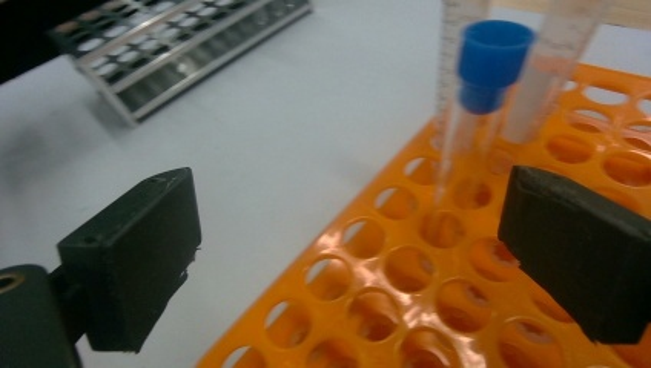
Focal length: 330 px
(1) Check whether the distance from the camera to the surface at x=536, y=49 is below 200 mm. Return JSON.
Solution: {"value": true}
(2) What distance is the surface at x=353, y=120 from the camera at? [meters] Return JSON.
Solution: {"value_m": 0.262}
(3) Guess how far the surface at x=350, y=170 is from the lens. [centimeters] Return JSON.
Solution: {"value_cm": 23.0}
